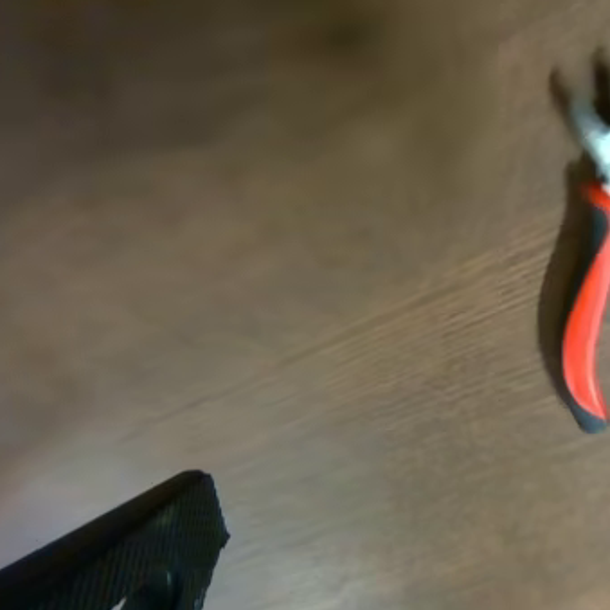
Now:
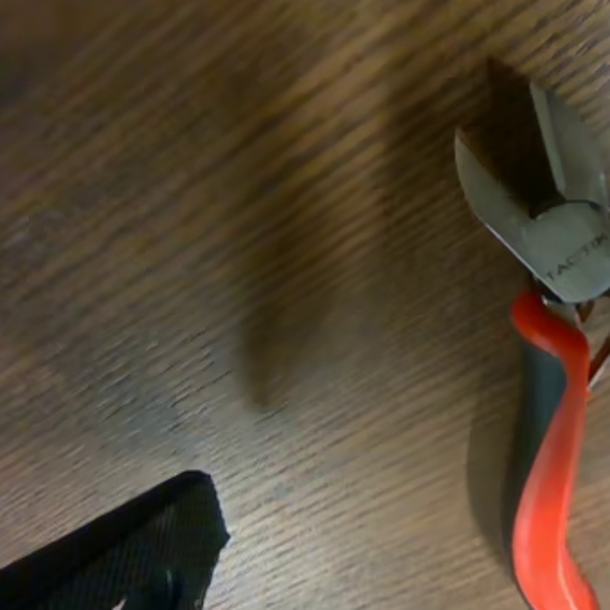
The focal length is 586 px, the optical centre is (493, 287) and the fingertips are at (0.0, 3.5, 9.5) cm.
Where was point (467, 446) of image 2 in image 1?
[542, 284]
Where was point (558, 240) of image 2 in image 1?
out of view
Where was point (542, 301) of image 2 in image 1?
[601, 186]
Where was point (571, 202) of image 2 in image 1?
out of view
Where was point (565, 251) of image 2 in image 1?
out of view
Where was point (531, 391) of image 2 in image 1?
[590, 232]
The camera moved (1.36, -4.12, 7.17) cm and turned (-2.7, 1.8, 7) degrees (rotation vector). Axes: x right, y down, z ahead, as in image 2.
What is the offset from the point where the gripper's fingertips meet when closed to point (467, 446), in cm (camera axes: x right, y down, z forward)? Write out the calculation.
Match in image 1: (542, 284)
Lens distortion: small
Without the rotation = (542, 284) rotated by (2.7, -1.8, -7) degrees = (521, 252)
Parallax in y = 252 - 446 = -194 px
Pixels from centre = 252 - 287 = -35 px
Depth = (focal length * move down - pixels from centre * move ahead) / parallax = (586 * (-4.12) - (-35) * 7.17) / (-194) = (-2414.32 - (-250.95)) / (-194) = -2163.37 / (-194) = 11.2 cm
Right of the camera = (x - centre x) * depth / focal length = (467 - 493) * 11.2 / 586 = -0.5 cm
Down from the camera = (y - centre y) * depth / focal length = (446 - 287) * 11.2 / 586 = 3.0 cm
From the fingertips = (right, down, depth) - fingertips = (-0.5, 3.0, 11.2) - (0.0, 3.5, 9.5) = (-0.5, -0.5, 1.7) cm
Between the fingers? no
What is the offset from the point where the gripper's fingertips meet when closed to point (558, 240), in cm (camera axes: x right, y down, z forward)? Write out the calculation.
Match in image 1: out of view, so can't triangulate
Depth ~ 7.9 cm
Right of the camera = (x - centre x) * depth / focal length = (558 - 493) * 7.9 / 586 = 0.9 cm
Down from the camera = (y - centre y) * depth / focal length = (240 - 287) * 7.9 / 586 = -0.6 cm
From the fingertips = (right, down, depth) - fingertips = (0.9, -0.6, 7.9) - (0.0, 3.5, 9.5) = (0.9, -4.1, -1.6) cm
Between the fingers? no
